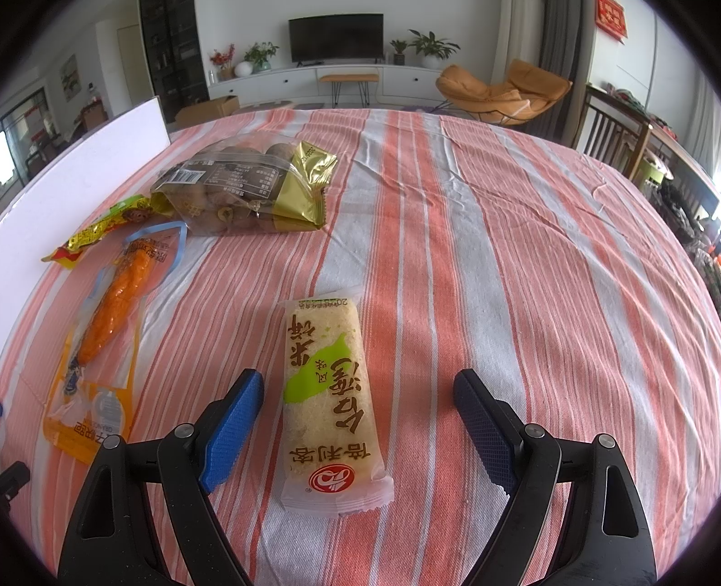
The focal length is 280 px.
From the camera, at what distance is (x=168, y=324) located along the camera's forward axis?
5.46 inches

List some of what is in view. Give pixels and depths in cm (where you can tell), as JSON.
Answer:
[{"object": "pale rice-cake snack pack", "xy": [330, 398], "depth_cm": 10.4}, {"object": "orange sausage pack", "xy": [107, 334]}]

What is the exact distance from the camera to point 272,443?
4.05 inches

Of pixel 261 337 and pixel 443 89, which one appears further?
pixel 443 89

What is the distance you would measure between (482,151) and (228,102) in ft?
9.23

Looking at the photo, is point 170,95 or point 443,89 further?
point 170,95

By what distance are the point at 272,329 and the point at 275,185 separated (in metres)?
0.09

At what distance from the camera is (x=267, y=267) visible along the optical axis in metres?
0.17

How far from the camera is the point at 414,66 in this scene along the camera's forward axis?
6.331ft

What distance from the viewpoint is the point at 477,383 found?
0.10 m

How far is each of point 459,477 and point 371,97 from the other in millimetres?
2726

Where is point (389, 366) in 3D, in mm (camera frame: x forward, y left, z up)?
(126, -13, -34)

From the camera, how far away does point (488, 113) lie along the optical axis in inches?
48.70

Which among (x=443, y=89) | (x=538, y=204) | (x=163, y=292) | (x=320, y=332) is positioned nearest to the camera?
(x=320, y=332)

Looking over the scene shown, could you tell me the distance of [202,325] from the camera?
0.14m

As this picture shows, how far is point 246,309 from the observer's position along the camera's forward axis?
147mm

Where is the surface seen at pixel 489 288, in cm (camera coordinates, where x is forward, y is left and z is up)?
(15.5, -7.7, 0.3)

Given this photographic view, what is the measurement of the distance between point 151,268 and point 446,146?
32.1 cm
